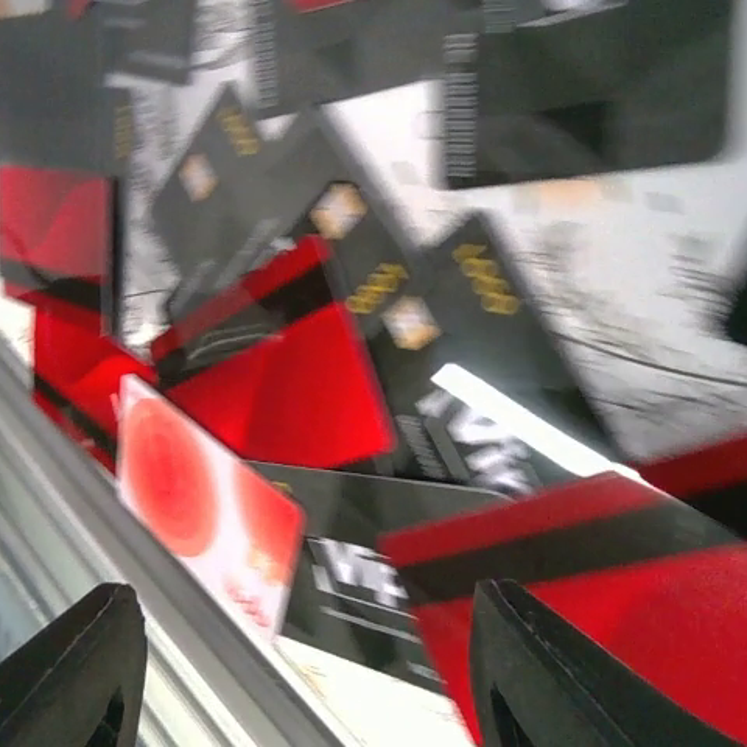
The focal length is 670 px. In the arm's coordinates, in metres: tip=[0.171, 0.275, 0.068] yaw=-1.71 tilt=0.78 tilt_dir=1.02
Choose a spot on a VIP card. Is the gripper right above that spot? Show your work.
VIP card: at (585, 94)
Going straight down, the gripper lands at: (512, 507)
Offset right in the picture ≈ 0.012 m
Offset up in the picture ≈ 0.078 m
Picture right, in the arm's axes = (cos(yaw), sin(yaw)) = (cos(-1.71), sin(-1.71)) = (-0.139, -0.990)
Picture up, in the arm's axes = (-sin(yaw), cos(yaw)) = (0.990, -0.139)
Move = offset right · picture right + offset up · picture up = 0.012 · (-0.139, -0.990) + 0.078 · (0.990, -0.139) = (0.076, -0.023) m
New position = tip + move = (0.171, 0.275) + (0.076, -0.023) = (0.247, 0.252) m
Length of the move = √(0.076² + (-0.023)²) = 0.079 m
Lined up (within 0.02 m)? 0.079 ≥ 0.02, so no
